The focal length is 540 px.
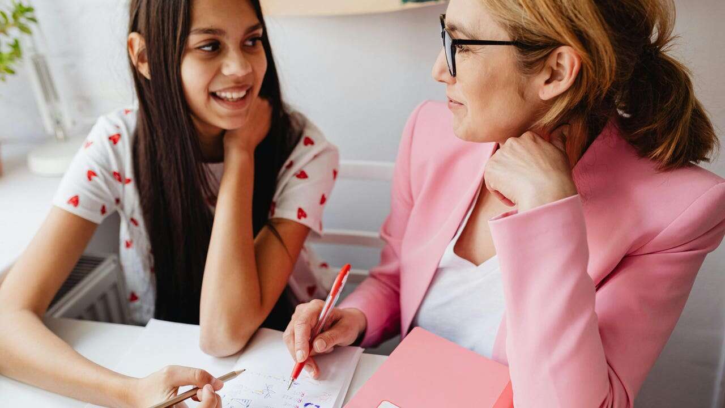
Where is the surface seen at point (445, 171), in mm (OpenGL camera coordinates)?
(164, 64, -1070)

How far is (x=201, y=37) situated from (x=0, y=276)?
618 millimetres

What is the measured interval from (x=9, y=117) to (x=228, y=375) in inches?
54.7

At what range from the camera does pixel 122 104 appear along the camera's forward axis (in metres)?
1.72

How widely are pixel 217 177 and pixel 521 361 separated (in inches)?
31.0

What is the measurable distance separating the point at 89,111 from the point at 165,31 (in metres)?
0.89

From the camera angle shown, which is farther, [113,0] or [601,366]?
[113,0]

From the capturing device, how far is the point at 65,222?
42.3 inches

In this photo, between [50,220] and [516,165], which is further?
[50,220]

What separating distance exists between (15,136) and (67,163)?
0.39 meters

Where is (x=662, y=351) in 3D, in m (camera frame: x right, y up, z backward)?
(0.79, -0.39, -1.43)

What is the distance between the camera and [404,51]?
1.43 metres

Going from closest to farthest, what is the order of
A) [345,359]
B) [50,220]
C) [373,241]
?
[345,359] → [50,220] → [373,241]

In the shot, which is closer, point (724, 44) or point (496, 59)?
point (496, 59)

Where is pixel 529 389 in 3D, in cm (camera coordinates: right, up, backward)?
(23, -25, -74)

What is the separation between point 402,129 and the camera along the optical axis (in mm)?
1538

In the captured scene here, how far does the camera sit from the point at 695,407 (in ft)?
4.80

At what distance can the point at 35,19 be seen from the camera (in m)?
1.47

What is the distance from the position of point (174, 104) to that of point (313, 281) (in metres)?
0.54

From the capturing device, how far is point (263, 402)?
2.59ft

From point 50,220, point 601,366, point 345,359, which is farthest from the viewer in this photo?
point 50,220

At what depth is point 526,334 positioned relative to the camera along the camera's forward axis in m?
0.74

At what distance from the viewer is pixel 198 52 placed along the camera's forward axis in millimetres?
1030
